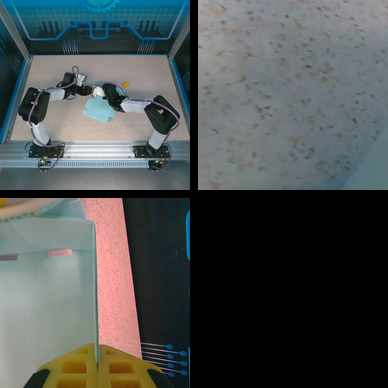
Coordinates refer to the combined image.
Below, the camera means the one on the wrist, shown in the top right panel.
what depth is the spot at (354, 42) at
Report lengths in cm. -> 20.9
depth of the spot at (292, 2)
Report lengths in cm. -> 19.9
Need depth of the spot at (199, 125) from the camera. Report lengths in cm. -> 15.0
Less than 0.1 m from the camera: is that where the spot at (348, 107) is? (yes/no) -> No.
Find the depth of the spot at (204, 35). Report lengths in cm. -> 16.8
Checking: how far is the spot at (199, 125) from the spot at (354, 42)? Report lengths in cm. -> 9.8
